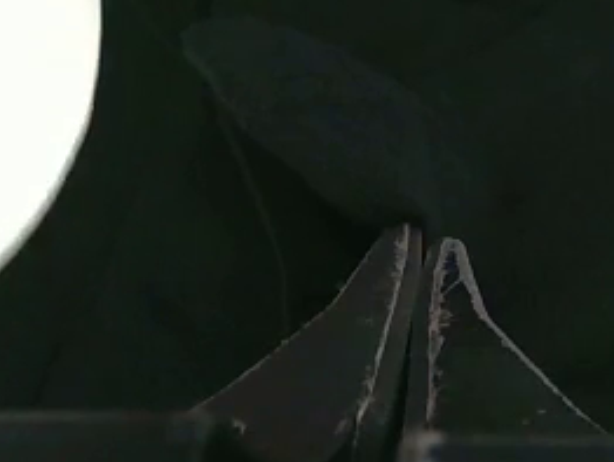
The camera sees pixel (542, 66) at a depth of 25.3 centimetres.
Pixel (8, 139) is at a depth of 24.5 centimetres.
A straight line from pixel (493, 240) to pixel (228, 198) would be 7.0 centimetres long.
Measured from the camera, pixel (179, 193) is 24.4 centimetres away.
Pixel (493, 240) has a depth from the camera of 24.4 centimetres.
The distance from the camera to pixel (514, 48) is 25.3 centimetres.
